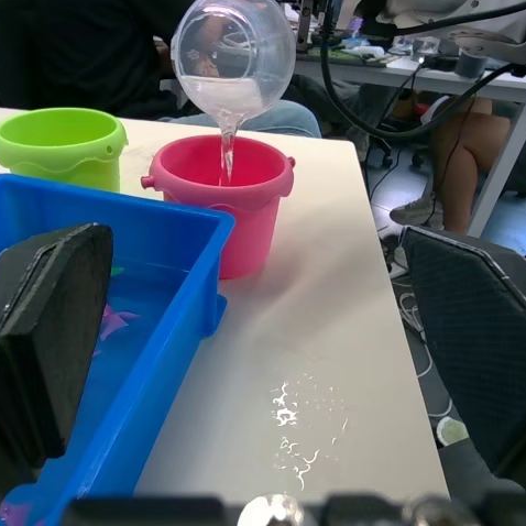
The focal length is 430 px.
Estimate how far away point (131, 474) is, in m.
0.20
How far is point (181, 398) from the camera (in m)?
0.26
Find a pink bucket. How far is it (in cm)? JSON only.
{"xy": [226, 198], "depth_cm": 30.7}
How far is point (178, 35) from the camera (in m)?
0.31
